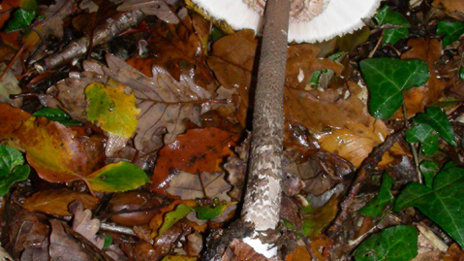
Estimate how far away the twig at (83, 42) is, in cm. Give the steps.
Edge pixels: (37, 73), (140, 11)
Real span ≈ 9.5 cm
Apparent span = √((140 − 37)² + (73 − 11)²) = 120 px
Focal length ≈ 850 px
Distance = focal length × real span ÷ apparent span = 850 × 9.5 ÷ 120 = 67.3 cm
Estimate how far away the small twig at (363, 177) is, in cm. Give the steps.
Edge pixels: (401, 128), (328, 236)
Real span ≈ 8.6 cm
Apparent span = √((401 − 328)² + (236 − 128)²) = 130 px
Distance = focal length × real span ÷ apparent span = 850 × 8.6 ÷ 130 = 56.2 cm
